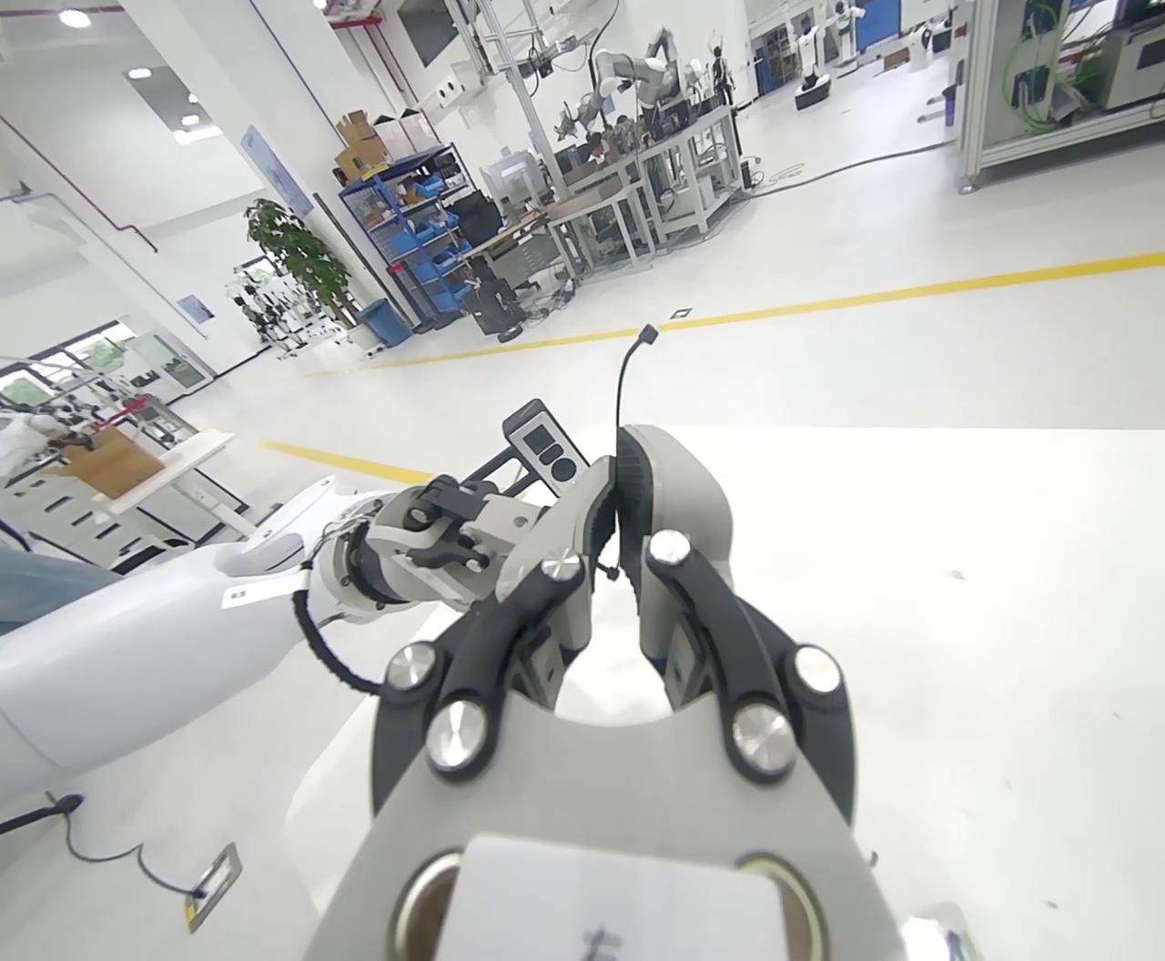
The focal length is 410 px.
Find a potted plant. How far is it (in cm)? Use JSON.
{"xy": [285, 238], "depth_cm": 436.9}
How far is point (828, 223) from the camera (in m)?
2.846
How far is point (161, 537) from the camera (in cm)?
253.4
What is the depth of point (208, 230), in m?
5.161
